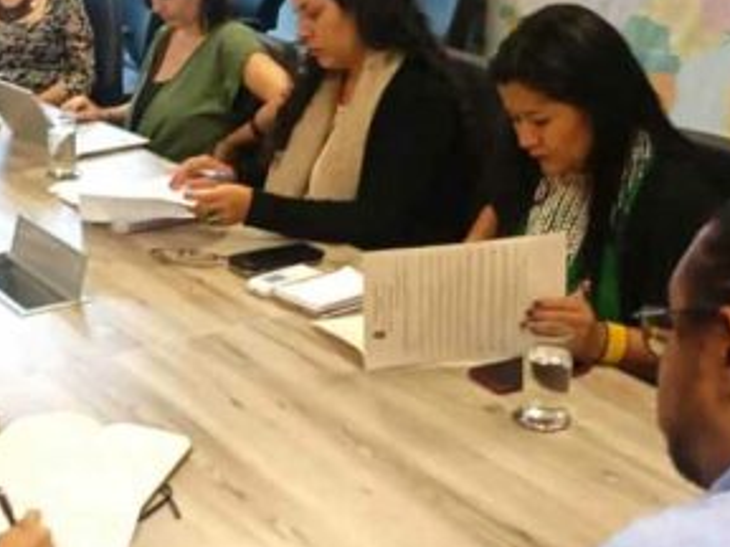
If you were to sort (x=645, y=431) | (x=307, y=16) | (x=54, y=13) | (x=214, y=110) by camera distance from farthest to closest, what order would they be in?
(x=54, y=13) → (x=214, y=110) → (x=307, y=16) → (x=645, y=431)

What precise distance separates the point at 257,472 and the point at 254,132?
1.62 metres

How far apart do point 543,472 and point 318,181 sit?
1.20 metres

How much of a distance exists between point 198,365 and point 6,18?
231 cm

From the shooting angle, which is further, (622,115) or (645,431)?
(622,115)

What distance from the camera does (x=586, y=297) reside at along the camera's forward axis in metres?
2.25

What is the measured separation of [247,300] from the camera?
7.05 ft

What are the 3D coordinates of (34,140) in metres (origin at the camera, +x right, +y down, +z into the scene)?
(-0.77, -0.31, 3.00)

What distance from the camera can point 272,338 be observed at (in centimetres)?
200

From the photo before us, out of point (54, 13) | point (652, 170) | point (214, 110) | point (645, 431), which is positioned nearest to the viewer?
point (645, 431)

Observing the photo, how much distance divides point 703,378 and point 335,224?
1454 millimetres

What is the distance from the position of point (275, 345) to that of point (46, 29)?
2178 millimetres

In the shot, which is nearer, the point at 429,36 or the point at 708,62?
the point at 429,36

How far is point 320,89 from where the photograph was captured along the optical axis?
9.11 ft

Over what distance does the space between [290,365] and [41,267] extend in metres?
0.54

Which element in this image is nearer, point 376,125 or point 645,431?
point 645,431

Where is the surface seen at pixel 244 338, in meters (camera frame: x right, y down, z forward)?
(-0.18, 0.10, 2.00)

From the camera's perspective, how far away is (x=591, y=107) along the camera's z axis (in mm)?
2134

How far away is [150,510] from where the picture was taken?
151 cm

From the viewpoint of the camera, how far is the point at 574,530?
1509 mm

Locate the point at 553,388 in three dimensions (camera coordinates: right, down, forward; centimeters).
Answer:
(25, 15, 181)

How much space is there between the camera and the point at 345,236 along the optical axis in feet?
7.89

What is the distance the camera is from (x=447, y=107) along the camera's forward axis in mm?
2519
